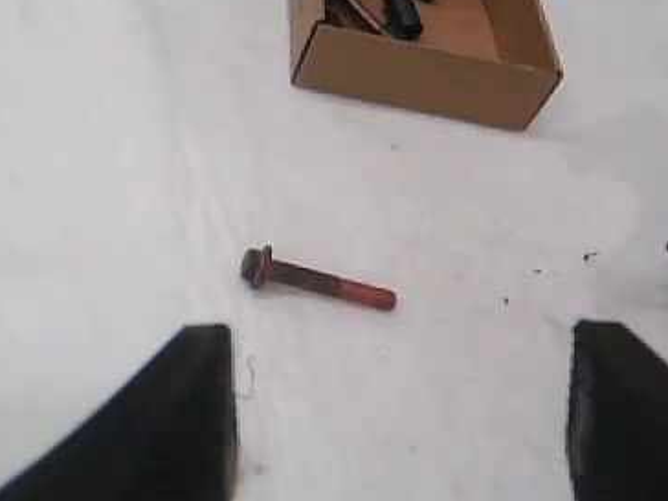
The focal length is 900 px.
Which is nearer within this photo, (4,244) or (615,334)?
(615,334)

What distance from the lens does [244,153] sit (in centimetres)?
45.8

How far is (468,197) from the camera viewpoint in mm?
491

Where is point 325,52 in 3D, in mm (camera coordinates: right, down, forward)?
(-5, -106, 479)

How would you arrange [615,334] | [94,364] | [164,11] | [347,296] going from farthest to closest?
[164,11], [347,296], [94,364], [615,334]

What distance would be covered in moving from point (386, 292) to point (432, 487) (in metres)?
0.09

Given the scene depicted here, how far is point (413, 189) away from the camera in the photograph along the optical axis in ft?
1.58

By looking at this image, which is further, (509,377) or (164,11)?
(164,11)

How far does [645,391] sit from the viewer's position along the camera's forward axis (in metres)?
0.10

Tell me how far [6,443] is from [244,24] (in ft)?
0.89

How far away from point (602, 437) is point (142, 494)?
51 millimetres

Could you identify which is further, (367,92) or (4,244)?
(367,92)

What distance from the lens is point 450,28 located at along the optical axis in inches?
22.76

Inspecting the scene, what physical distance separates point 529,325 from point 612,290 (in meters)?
0.06

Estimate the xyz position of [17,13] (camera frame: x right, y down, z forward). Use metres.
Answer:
(-0.161, -0.121, 0.465)

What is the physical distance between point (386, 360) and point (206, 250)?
0.10 m

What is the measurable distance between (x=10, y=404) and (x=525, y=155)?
31.3 centimetres

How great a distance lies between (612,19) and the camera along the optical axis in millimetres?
655

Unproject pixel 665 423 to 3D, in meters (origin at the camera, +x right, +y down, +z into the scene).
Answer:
(0.032, 0.017, 0.089)

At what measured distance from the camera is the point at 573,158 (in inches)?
21.30

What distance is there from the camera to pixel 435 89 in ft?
1.65

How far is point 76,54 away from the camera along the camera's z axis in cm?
46.2

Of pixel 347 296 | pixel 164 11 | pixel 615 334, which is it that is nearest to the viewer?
pixel 615 334
